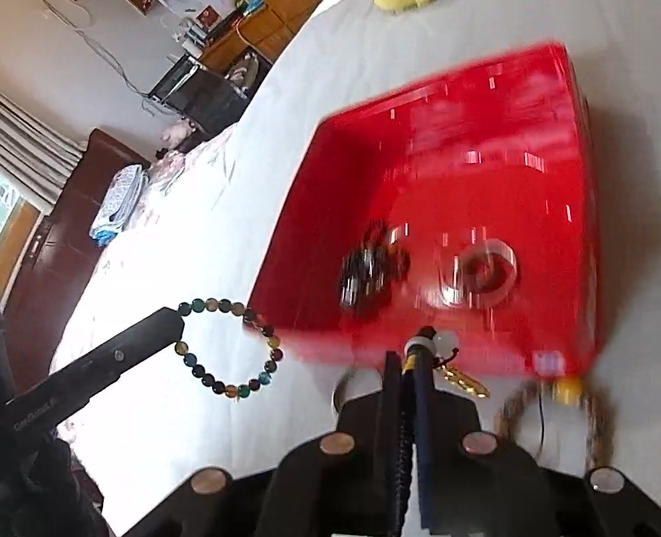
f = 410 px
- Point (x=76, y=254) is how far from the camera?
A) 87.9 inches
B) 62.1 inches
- A
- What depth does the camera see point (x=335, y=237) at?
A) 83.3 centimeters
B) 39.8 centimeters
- B
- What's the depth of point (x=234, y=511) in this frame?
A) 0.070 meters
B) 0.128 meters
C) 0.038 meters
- A
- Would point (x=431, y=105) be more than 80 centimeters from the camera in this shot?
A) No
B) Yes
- A
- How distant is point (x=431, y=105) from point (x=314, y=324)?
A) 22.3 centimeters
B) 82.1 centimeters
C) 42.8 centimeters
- A
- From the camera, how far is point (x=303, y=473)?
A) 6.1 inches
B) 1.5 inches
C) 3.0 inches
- C
